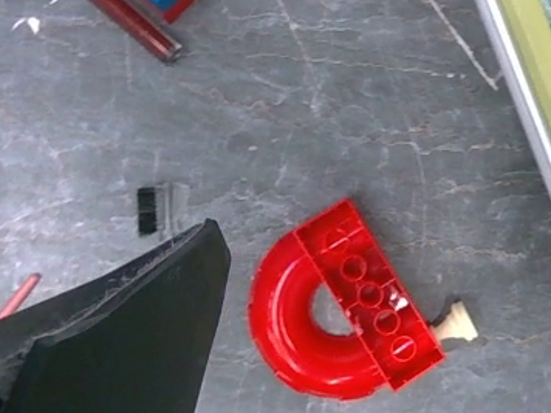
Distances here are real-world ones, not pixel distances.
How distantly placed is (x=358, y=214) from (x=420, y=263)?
5.3 centimetres

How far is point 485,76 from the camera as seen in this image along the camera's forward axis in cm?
35.9

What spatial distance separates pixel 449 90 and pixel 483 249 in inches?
3.57

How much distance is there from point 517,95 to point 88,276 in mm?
228

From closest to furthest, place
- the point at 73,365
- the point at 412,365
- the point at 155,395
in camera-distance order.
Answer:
1. the point at 73,365
2. the point at 155,395
3. the point at 412,365

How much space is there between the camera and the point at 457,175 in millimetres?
359

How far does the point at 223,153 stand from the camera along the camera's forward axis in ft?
1.174

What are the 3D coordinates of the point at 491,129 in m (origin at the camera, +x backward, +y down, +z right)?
(-0.359, -0.043, 0.120)

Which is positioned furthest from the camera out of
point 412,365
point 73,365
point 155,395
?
point 412,365

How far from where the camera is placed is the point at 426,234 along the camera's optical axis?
358 mm

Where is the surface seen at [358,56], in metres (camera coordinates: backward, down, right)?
(-0.359, -0.081, 0.045)

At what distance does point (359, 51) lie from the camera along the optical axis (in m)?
0.359

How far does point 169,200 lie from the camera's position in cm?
35.6

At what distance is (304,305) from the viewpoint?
345 millimetres

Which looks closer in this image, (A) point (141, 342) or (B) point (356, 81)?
(A) point (141, 342)

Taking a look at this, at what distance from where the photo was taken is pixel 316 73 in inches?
14.12

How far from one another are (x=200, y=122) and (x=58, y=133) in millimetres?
68

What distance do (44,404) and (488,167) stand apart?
311mm

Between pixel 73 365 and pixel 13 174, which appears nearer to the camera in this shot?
pixel 73 365

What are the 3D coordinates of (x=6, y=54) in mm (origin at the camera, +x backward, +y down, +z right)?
(-358, -75, -128)

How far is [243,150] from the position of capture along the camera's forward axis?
35.8cm

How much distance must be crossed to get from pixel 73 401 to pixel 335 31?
29.7cm
